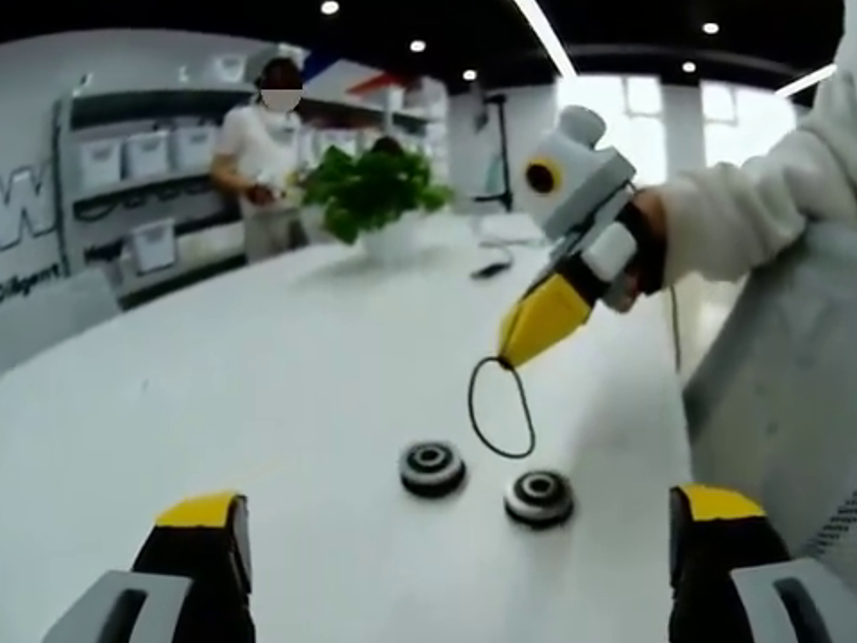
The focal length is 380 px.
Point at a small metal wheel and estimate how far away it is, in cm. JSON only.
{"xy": [432, 470], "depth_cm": 23.0}
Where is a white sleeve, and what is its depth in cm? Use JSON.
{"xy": [734, 215], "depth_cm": 23.0}
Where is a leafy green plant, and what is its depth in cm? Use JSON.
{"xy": [364, 192], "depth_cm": 79.8}
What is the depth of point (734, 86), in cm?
337.2
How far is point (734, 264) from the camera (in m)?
0.25
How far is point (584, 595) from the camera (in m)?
0.15
